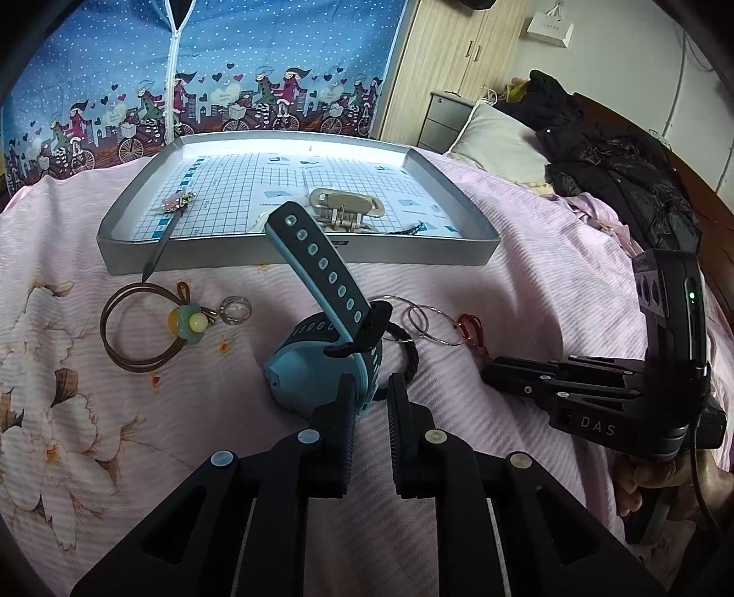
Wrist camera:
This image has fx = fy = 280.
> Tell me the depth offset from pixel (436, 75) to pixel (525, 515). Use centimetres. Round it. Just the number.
-85
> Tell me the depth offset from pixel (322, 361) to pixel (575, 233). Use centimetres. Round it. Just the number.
24
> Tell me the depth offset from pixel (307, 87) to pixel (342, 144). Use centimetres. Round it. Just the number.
-34
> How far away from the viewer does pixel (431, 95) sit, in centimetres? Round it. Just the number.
97
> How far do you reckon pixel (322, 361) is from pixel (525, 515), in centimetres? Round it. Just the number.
9
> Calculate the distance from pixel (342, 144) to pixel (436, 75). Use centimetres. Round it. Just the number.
101
